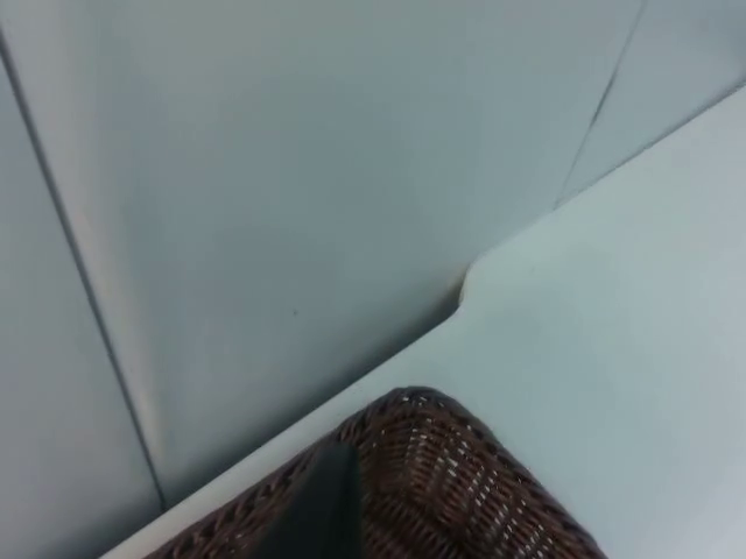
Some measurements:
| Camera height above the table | 43.9 centimetres |
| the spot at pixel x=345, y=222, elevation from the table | 13.4 centimetres |
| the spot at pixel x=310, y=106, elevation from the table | 22.9 centimetres |
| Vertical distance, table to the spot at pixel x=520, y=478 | 6.4 centimetres |
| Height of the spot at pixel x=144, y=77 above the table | 27.4 centimetres |
